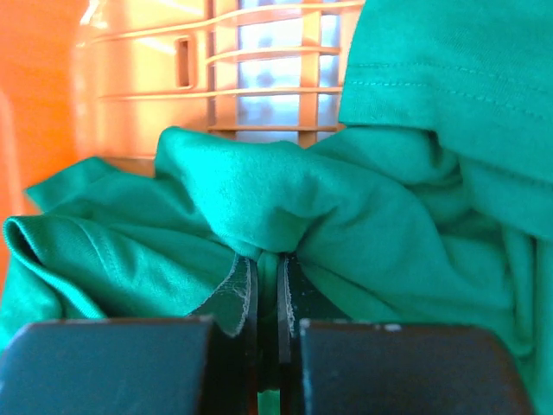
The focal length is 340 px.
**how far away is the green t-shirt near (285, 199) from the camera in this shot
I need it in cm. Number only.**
11.7

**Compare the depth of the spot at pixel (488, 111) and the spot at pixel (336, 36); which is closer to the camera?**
spot at pixel (488, 111)

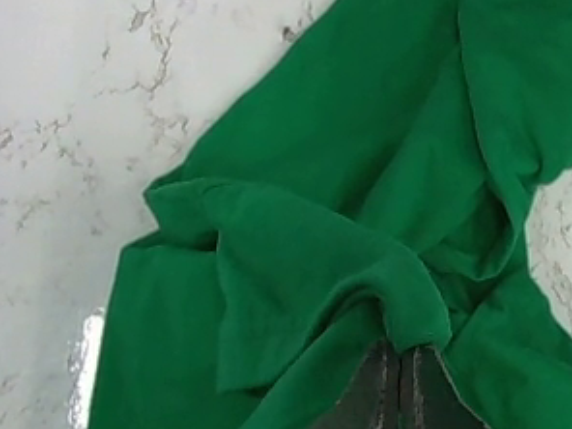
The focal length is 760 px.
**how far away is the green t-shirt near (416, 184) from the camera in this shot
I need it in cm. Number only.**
33.6

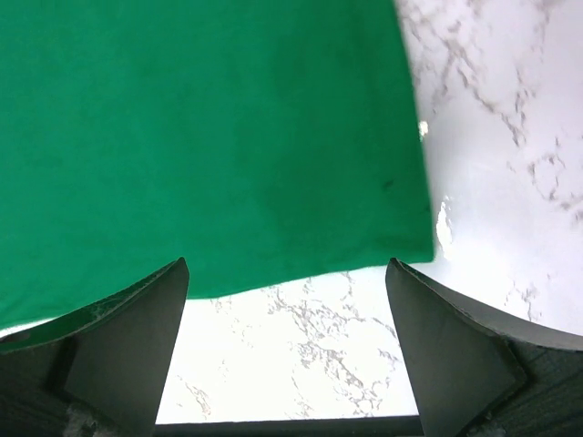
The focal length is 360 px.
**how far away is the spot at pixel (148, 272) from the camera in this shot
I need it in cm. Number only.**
22.5

